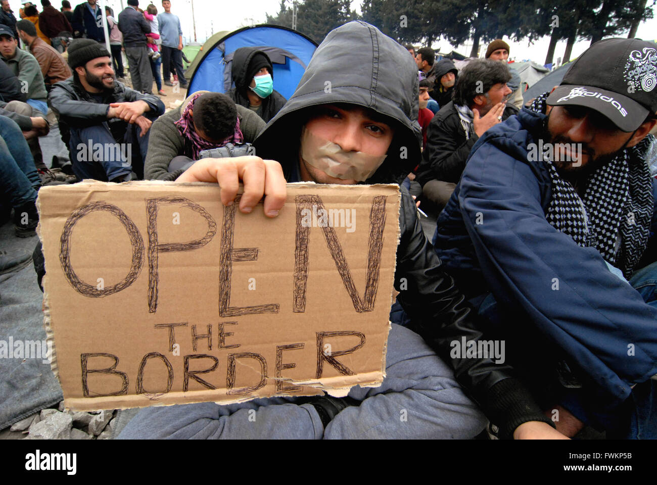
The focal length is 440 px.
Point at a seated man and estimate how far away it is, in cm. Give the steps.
Pixel: (418, 261)
Opposite edges: (339, 436), (352, 21)
Size in the image = sqrt((352 - 339)**2 + (436 - 21)**2) = 415 px
True size ~ 92.3 cm
Distance = focal length * true size / size in the image = 440 * 92.3 / 415 = 97.9 cm
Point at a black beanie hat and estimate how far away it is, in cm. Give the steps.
Pixel: (85, 52)
Opposite edges: (68, 56), (104, 47)
Size in the image = sqrt((104 - 68)**2 + (56 - 47)**2) = 37 px
True size ~ 18.7 cm
Distance = focal length * true size / size in the image = 440 * 18.7 / 37 = 222.4 cm
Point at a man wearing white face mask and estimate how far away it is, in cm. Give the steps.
Pixel: (255, 83)
Opposite edges: (240, 47), (269, 120)
Size in the image = sqrt((269 - 240)**2 + (120 - 47)**2) = 79 px
True size ~ 45.5 cm
Distance = focal length * true size / size in the image = 440 * 45.5 / 79 = 253.4 cm
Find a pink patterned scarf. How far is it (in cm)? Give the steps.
Pixel: (194, 136)
Opposite edges: (178, 120), (240, 142)
Size in the image = sqrt((240 - 178)**2 + (142 - 120)**2) = 66 px
True size ~ 29.7 cm
Distance = focal length * true size / size in the image = 440 * 29.7 / 66 = 198.0 cm
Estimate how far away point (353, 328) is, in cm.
85.0
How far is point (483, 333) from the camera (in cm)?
103.6
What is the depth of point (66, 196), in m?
0.718
